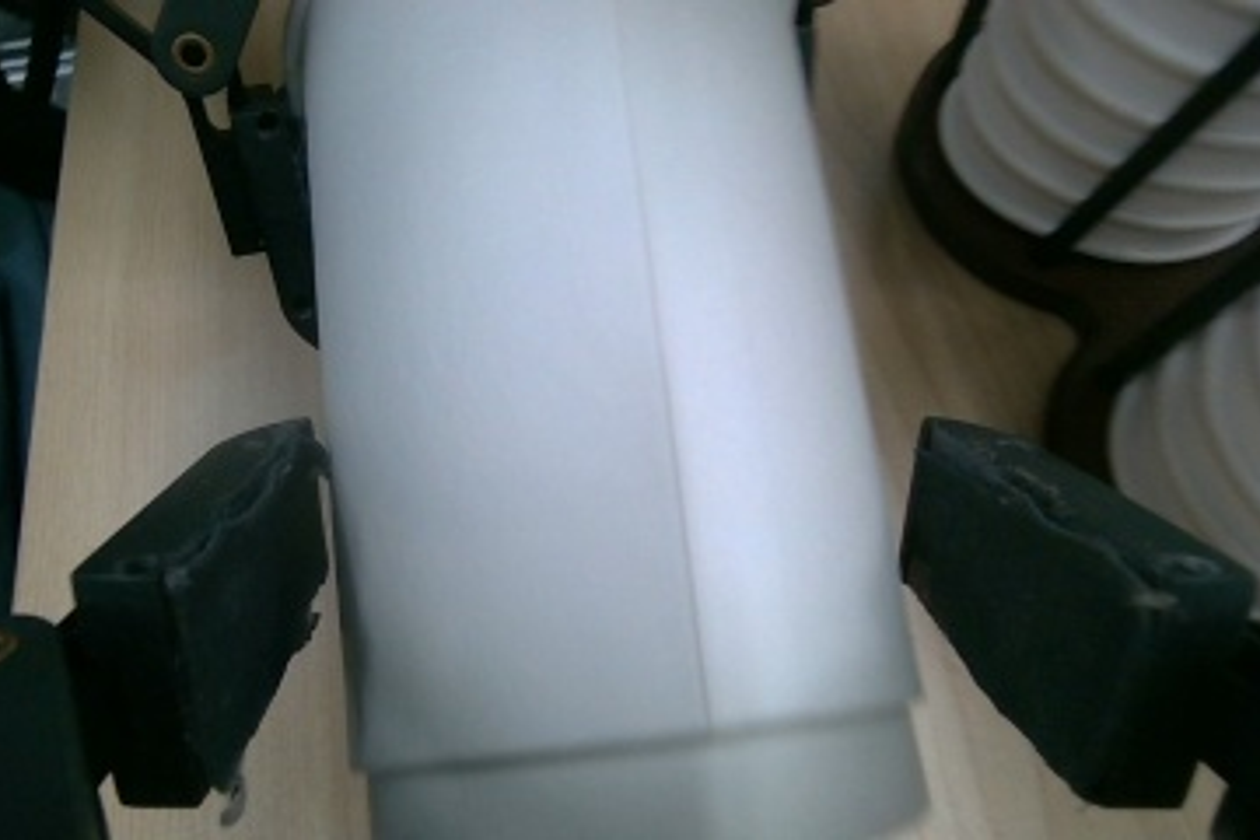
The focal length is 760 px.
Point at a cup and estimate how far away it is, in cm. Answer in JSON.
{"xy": [600, 435], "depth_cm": 7.4}
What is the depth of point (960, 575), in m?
0.08
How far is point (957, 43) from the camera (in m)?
0.21
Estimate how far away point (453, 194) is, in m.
0.09
